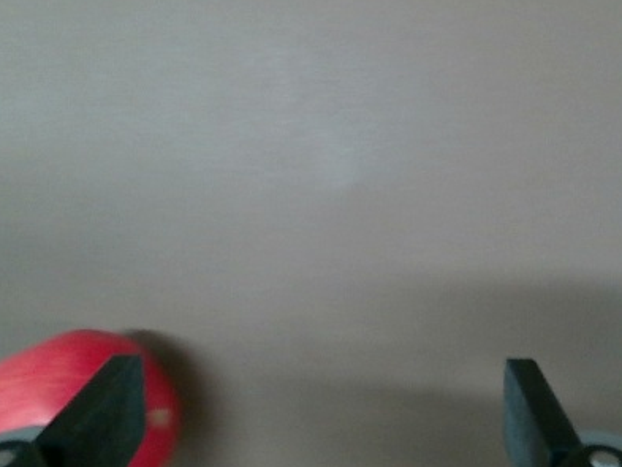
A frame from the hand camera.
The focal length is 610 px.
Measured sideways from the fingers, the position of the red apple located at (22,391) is 115 millimetres left.
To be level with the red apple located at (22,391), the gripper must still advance 54 millimetres.
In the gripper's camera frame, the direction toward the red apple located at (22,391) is down.
